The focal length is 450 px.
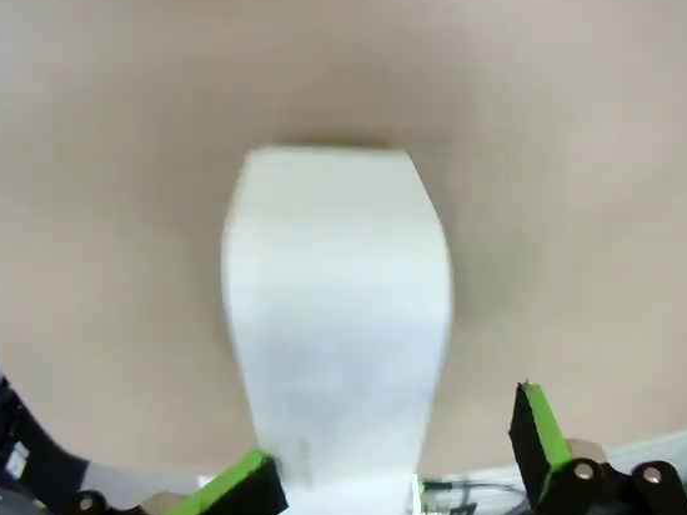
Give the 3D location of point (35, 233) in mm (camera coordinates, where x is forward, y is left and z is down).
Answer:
(161, 130, -11)

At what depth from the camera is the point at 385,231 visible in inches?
3.99

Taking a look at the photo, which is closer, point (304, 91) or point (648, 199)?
point (304, 91)

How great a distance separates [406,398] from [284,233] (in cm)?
5.2

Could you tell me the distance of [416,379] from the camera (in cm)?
10.8

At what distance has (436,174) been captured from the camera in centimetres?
15.1

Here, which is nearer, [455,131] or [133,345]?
[455,131]

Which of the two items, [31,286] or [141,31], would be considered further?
[31,286]

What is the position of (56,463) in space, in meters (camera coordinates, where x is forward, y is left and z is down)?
(1.328, 1.073, 0.755)

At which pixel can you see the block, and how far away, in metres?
(337, 324), 0.098 metres

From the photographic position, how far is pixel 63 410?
230mm

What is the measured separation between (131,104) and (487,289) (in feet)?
0.498

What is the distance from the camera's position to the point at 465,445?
246 millimetres

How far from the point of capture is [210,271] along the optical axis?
173mm

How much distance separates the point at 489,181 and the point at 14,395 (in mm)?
1863

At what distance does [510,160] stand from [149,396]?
0.206m

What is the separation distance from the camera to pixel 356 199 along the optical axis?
0.112 meters

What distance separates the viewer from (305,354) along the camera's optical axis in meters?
0.102
